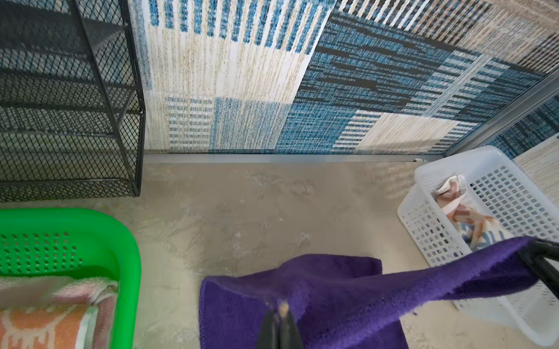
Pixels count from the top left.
Query: Find the distance between point column 183, row 276 and the camera. Roughly is fine.
Result: roughly 30 centimetres
Query: Can you tell how far point column 93, row 241 is from the camera? Roughly is fine.
Result: roughly 23 centimetres
Query: When you look at this picture and think about how far things are from the camera, which would you say is nearer, point column 117, row 286 or point column 448, row 73?
Result: point column 117, row 286
Query: Determine whether point column 451, row 189 is positioned farther from the camera than point column 149, row 86.
Result: yes
Query: How far from the camera would you say point column 400, row 214 is? Roughly is fine.
Result: roughly 47 centimetres
